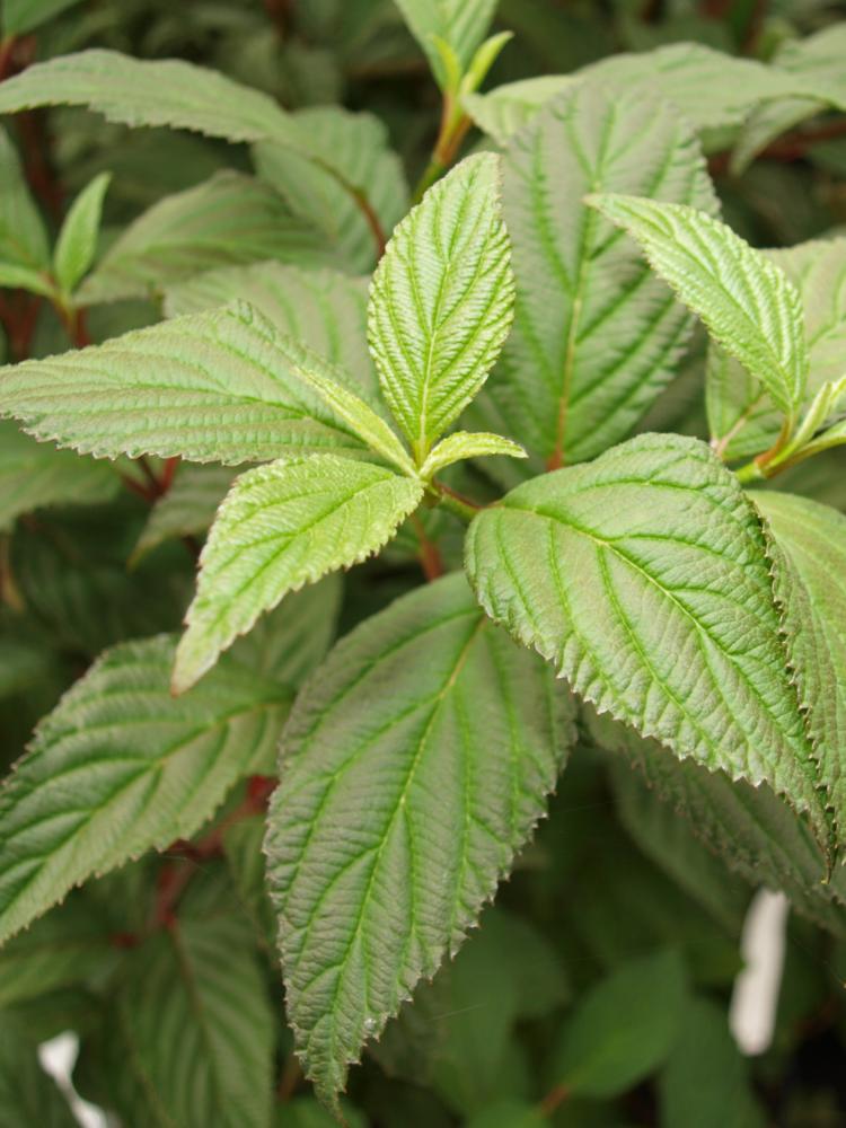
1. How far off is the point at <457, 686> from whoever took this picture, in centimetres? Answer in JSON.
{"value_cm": 28.4}
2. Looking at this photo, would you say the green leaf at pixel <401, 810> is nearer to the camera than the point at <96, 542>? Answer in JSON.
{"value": true}
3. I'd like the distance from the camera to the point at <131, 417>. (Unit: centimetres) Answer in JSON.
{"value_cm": 26.7}
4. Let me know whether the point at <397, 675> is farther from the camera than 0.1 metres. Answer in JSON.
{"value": true}
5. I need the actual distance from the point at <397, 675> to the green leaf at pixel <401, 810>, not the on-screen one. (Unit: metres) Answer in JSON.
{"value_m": 0.023}
